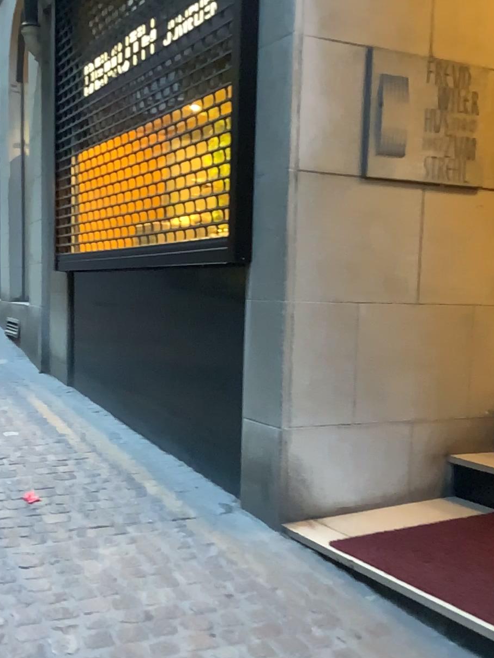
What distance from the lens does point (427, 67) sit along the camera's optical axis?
12.0ft

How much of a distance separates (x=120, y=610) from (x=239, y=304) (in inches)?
59.3

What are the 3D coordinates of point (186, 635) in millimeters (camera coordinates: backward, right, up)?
(-2494, -176, -895)

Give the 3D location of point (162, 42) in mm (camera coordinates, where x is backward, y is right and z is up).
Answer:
(-4327, -420, 1410)

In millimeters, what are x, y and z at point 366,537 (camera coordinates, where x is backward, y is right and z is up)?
(-3196, 444, -775)

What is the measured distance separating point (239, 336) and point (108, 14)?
7.81 ft

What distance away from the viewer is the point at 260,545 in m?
3.23

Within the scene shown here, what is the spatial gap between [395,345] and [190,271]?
1064mm

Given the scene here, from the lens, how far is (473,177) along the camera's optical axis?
3799 mm

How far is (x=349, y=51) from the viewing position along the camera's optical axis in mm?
3453

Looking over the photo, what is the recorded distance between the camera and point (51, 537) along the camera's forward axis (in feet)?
10.6

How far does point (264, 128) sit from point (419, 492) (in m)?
1.67

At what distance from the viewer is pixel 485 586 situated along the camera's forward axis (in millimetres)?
2670

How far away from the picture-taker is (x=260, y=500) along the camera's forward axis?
354 centimetres

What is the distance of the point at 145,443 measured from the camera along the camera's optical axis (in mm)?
4630

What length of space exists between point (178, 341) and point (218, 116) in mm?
1105

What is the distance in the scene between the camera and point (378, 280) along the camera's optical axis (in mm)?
3598
